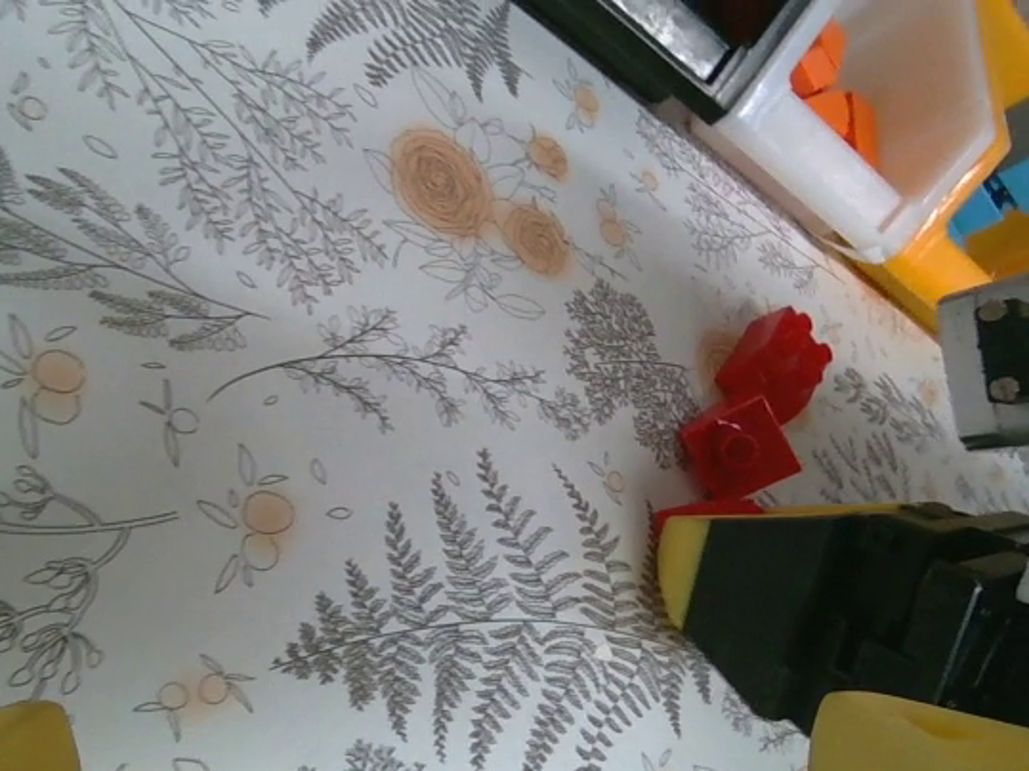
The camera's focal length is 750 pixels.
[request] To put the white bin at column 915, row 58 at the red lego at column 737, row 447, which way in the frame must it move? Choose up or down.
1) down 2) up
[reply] 1
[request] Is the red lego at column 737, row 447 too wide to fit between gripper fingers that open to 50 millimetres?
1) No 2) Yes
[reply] 1
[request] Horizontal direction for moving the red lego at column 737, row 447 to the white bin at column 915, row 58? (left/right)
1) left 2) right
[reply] 2
